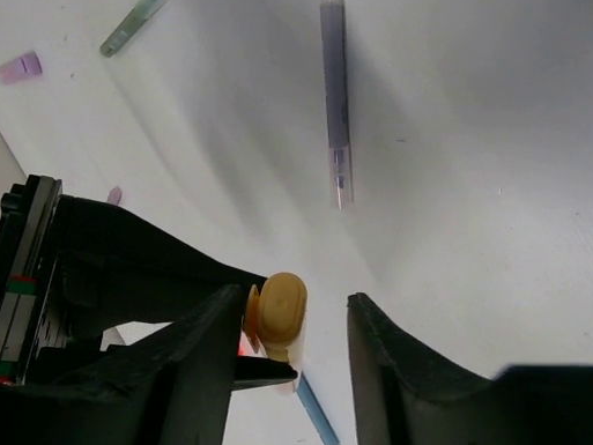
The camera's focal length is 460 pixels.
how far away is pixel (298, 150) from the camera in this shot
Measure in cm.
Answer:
30.1
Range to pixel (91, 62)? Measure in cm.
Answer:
44.2
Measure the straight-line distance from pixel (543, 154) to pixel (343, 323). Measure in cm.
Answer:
18.4
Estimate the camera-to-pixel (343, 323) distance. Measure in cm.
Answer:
33.2
